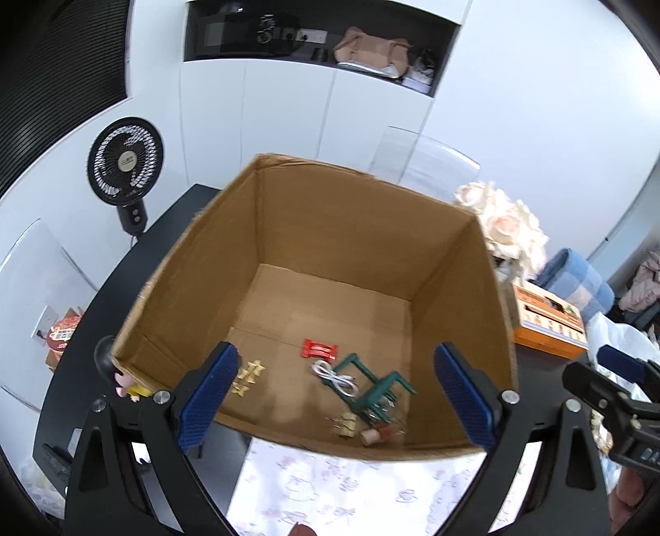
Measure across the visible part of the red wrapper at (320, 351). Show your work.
Physical span ≈ 5.0 cm
Opposite edges: (302, 347), (337, 355)
Span in pixels = √((337 - 302)² + (355 - 347)²) = 36 px
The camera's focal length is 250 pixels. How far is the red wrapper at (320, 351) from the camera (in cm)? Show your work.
Distance = focal length · physical span / span in pixels = 250 · 5.0 / 36 = 34.7 cm
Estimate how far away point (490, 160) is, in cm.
93.7
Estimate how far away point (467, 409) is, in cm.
7.3
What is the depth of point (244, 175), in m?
0.26
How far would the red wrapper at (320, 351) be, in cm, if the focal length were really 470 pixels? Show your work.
Distance = focal length · physical span / span in pixels = 470 · 5.0 / 36 = 65.3 cm
